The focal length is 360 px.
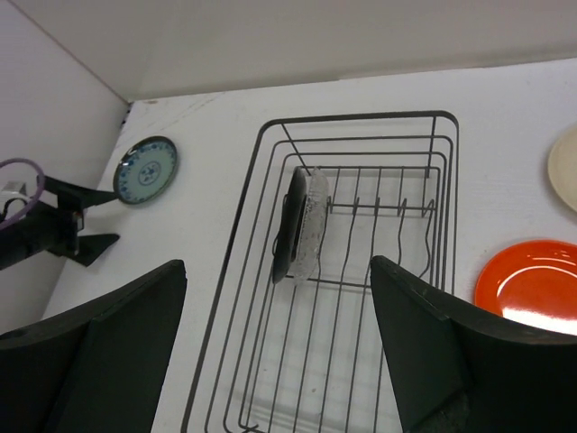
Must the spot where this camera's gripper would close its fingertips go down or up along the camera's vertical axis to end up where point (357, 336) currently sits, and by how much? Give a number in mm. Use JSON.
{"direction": "down", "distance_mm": 127}

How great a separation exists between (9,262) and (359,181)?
502mm

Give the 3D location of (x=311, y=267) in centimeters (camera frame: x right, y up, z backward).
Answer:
(2.5, -5.7, -42.3)

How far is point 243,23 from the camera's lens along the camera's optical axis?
0.561 metres

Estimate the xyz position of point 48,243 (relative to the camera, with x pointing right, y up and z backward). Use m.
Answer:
(-0.365, -0.036, -0.531)

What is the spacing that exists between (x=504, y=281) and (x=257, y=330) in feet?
1.032

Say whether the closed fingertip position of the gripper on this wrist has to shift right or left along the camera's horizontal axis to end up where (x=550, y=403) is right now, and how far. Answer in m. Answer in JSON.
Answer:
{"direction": "right", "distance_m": 0.043}

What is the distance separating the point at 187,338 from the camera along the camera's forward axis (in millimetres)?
526

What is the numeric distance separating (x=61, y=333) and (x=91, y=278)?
65.2 cm

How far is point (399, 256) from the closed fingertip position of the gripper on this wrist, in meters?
0.344

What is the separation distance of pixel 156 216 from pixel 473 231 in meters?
0.513

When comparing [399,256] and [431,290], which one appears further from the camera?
[399,256]

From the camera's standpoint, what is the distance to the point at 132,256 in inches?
24.64

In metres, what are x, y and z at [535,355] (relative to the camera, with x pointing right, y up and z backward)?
(0.034, -0.019, -0.049)

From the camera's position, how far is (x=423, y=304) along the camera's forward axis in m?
0.092

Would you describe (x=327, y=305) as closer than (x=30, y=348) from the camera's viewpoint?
No

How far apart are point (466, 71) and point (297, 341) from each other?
18.49 inches

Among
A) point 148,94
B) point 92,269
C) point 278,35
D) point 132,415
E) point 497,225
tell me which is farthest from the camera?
point 148,94

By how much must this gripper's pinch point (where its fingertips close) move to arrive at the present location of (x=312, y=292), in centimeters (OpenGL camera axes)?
(3.5, -8.1, -33.8)

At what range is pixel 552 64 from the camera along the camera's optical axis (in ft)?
1.627

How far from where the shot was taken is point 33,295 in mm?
678

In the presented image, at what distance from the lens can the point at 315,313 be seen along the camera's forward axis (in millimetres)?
474

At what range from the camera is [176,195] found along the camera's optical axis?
64.7 centimetres

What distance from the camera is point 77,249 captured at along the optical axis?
0.563 m

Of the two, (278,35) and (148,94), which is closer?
(278,35)

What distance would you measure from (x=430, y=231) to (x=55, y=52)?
2.494ft

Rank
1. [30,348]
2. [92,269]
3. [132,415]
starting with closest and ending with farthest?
[30,348], [132,415], [92,269]
